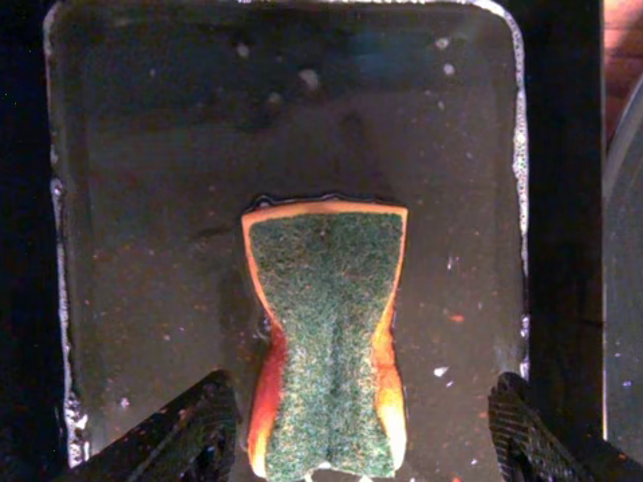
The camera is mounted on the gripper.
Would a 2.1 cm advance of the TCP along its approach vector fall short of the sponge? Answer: yes
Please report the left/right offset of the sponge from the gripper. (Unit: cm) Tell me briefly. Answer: 1 cm to the left, more or less.
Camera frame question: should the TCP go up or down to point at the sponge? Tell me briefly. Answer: It has to go up to point at the sponge.
